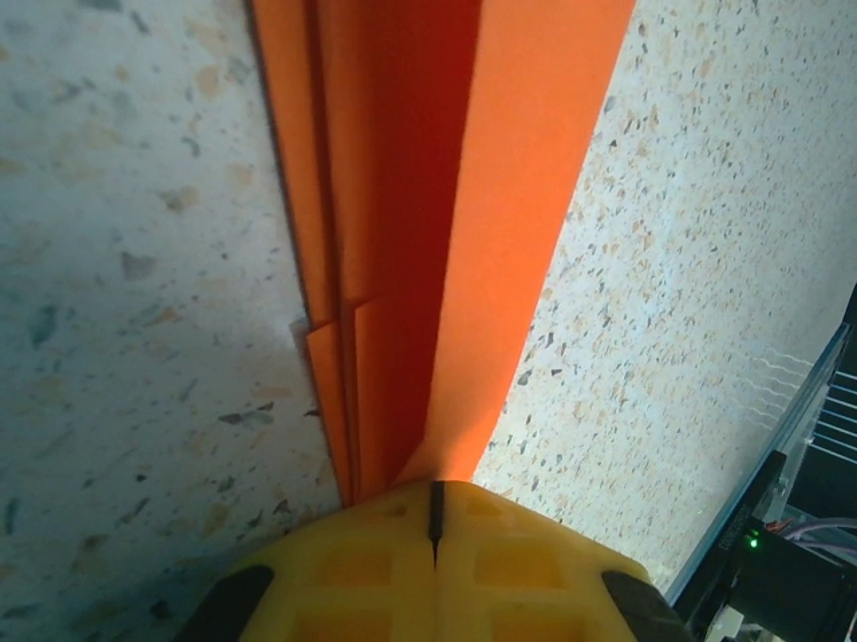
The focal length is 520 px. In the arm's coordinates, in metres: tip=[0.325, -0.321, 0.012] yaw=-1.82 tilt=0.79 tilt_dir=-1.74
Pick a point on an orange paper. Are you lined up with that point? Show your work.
Orange paper: at (443, 201)
Going straight down, the gripper lands at: (424, 503)
Error right in the picture ≈ -0.006 m, after correcting for the viewing angle (in raw pixels, the point is right of the landing spot)
Error up in the picture ≈ 0.057 m
Picture right, in the arm's axes = (cos(yaw), sin(yaw)) = (cos(-1.82), sin(-1.82)) = (-0.247, -0.969)
Picture up, in the arm's axes = (-sin(yaw), cos(yaw)) = (0.969, -0.247)
Move = error right × picture right + error up × picture up = -0.006 × (-0.247, -0.969) + 0.057 × (0.969, -0.247) = (0.057, -0.008) m
Target = tip + move = (0.325, -0.321) + (0.057, -0.008) = (0.382, -0.329) m
Length of the move = √(0.057² + (-0.008)²) = 0.058 m
Lined up (within 0.02 m)? 0.058 ≥ 0.02, so no
